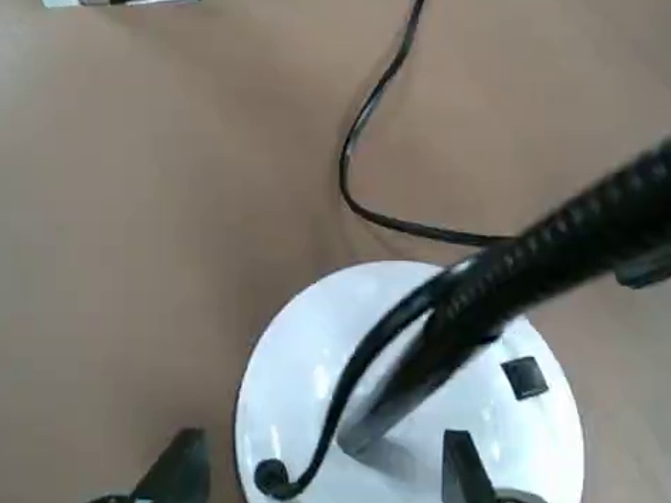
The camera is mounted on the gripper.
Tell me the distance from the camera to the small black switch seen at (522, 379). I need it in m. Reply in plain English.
The small black switch seen at (522, 379) is at a depth of 0.225 meters.

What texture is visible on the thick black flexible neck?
Ridged, with closely spaced rings

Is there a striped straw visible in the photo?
No, none is visible.

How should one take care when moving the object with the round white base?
Avoid pulling or snagging its cable

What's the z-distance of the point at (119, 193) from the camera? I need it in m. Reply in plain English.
The range from the camera to the point at (119, 193) is 0.246 meters.

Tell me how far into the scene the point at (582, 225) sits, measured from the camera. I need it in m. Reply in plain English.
As far as I can tell, the point at (582, 225) is 0.062 meters from the camera.

